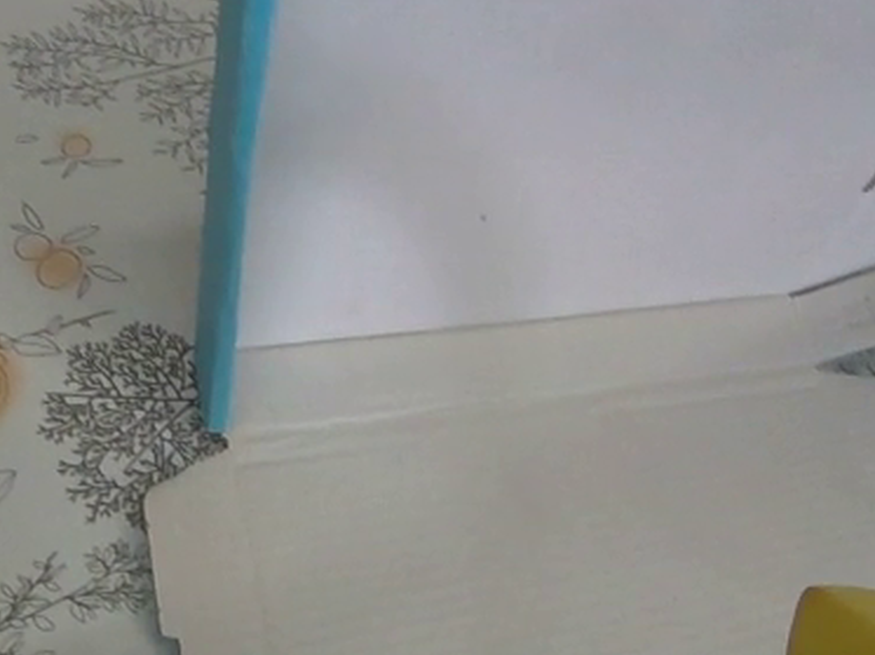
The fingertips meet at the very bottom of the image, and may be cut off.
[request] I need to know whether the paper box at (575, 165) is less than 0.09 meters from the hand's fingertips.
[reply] No.
